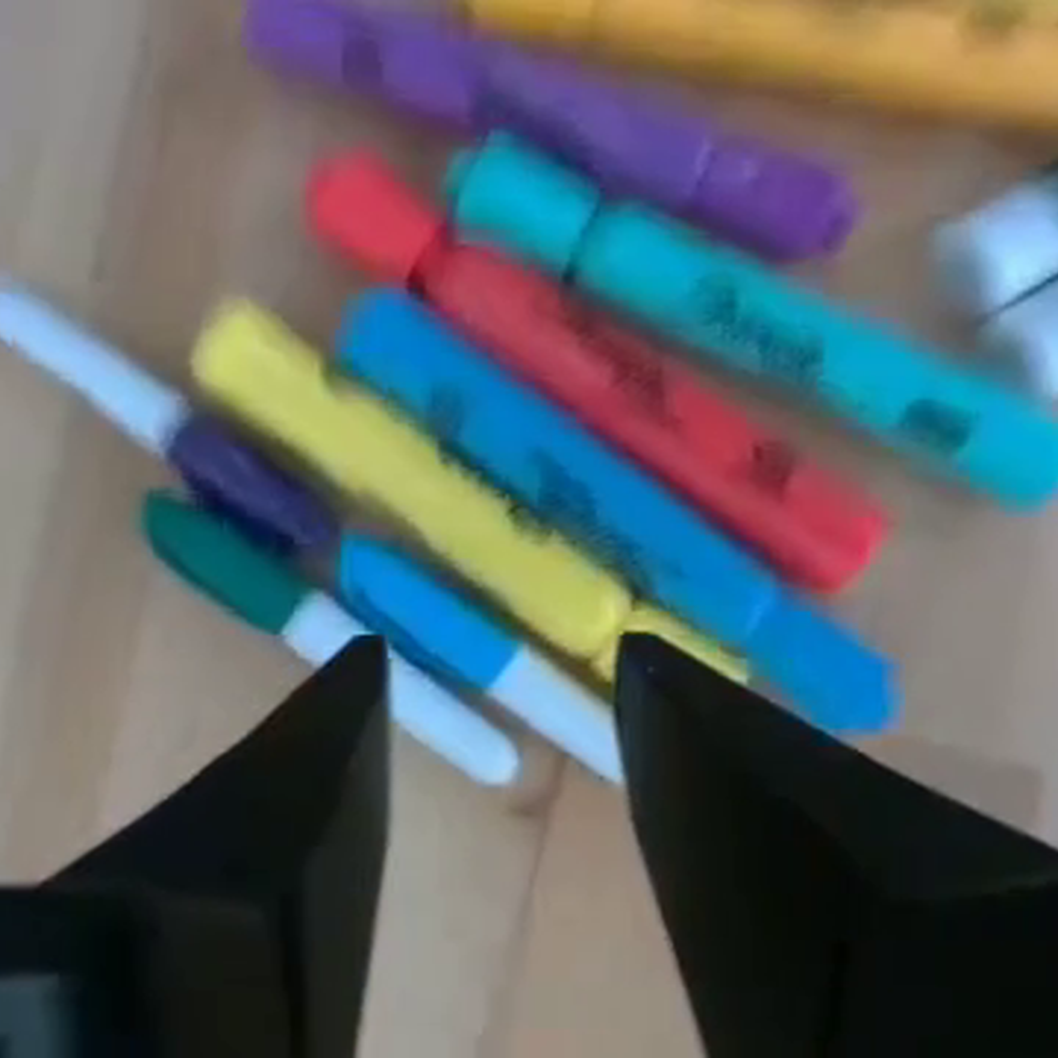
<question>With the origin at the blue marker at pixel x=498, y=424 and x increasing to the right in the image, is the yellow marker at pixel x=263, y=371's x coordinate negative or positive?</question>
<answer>negative</answer>
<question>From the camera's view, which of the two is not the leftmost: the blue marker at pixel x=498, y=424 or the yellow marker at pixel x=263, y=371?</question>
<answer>the blue marker</answer>
